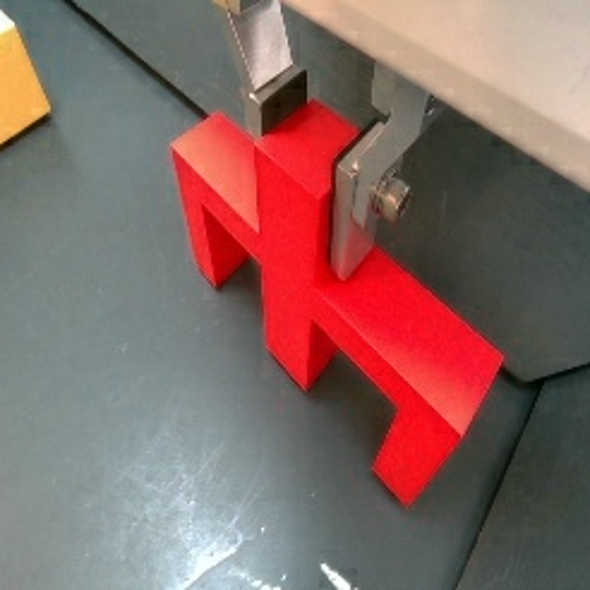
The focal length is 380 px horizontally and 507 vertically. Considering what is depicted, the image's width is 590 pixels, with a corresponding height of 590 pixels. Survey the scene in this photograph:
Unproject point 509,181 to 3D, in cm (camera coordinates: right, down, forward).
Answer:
(11.3, -4.5, 19.6)

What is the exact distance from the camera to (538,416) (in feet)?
0.620

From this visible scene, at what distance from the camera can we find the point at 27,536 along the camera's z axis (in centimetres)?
16.6

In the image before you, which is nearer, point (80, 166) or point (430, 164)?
point (430, 164)

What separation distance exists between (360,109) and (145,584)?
220 mm

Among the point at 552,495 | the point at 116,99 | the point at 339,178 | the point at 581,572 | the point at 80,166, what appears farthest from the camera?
the point at 116,99

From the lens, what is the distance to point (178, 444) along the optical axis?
18.7cm

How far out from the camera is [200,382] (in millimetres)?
201

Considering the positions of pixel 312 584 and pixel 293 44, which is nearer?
pixel 312 584

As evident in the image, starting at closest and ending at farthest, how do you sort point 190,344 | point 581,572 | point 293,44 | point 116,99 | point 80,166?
point 581,572 → point 190,344 → point 293,44 → point 80,166 → point 116,99

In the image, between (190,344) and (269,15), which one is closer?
(269,15)

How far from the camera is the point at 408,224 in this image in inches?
8.73

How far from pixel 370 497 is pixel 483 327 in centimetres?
9.5

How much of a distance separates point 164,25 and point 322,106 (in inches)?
8.87

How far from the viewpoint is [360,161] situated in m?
0.110

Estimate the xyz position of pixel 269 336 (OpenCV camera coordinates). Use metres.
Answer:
(-0.013, 0.017, 0.199)

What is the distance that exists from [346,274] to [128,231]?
16.8cm

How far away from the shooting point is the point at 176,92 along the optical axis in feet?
1.010

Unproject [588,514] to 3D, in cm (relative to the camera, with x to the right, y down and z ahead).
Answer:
(11.8, 6.6, 14.9)

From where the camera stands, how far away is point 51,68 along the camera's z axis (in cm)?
31.7

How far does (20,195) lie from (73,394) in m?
0.130

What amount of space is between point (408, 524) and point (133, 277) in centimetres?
18.6

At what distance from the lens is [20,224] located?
243 mm
